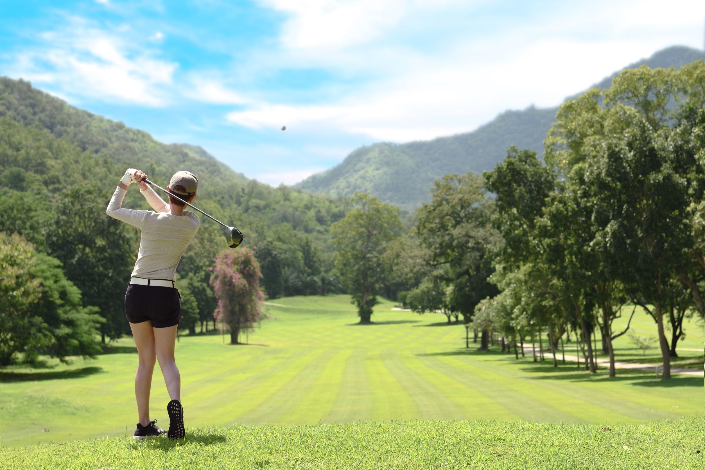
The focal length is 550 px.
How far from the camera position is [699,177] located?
63.7ft

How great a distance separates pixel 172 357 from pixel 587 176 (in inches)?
778

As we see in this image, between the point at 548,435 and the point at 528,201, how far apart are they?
23.8 metres

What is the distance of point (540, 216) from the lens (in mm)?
28141

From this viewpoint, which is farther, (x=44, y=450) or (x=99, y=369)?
(x=99, y=369)

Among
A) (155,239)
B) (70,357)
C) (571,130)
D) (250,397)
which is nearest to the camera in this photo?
(155,239)

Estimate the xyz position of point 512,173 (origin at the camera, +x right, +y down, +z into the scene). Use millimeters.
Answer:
(8275, -3169, 28484)

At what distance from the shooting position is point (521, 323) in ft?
101

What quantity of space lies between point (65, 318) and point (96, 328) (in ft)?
9.31

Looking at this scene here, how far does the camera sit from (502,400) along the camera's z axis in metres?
16.7

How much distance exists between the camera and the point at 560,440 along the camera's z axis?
5746 millimetres

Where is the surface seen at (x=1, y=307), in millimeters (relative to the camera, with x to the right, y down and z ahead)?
(-16315, 3375, 25641)

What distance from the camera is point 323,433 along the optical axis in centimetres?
619

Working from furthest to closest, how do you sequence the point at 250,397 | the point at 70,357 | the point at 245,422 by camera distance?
the point at 70,357
the point at 250,397
the point at 245,422

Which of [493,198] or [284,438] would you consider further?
[493,198]

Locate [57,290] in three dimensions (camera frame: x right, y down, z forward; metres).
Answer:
(-16.35, 3.06, 30.59)

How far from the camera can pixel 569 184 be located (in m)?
24.7

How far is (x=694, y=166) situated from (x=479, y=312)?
72.6ft

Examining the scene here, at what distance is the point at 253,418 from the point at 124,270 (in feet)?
121

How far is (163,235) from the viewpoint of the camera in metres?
5.50

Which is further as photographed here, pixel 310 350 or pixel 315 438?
pixel 310 350

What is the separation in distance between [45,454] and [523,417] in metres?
10.4

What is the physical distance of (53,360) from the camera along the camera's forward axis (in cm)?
3978
